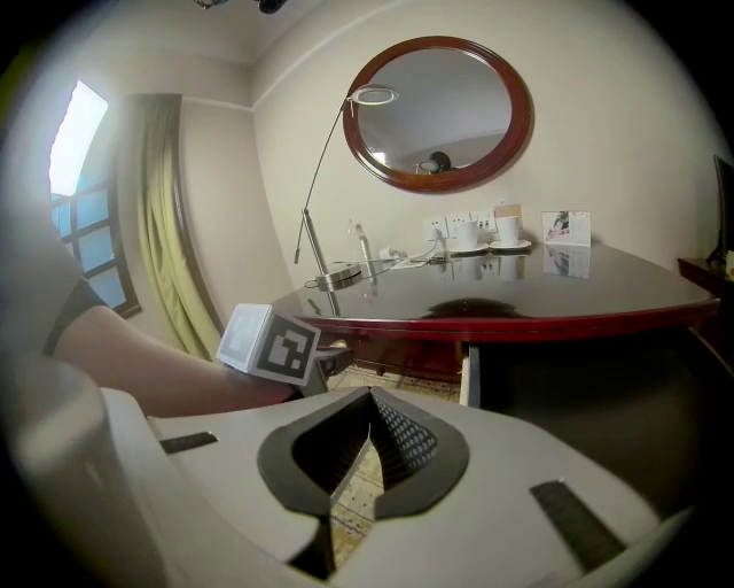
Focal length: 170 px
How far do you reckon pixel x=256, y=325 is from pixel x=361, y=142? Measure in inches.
About 35.2 inches.

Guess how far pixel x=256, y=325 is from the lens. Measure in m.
About 0.140 meters.

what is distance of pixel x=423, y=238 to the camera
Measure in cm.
70.4 centimeters.

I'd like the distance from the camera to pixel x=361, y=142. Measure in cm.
It's roughly 64.0 centimeters from the lens.

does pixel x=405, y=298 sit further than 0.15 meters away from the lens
Yes

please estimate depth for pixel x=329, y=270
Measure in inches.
Maybe 26.1 inches.

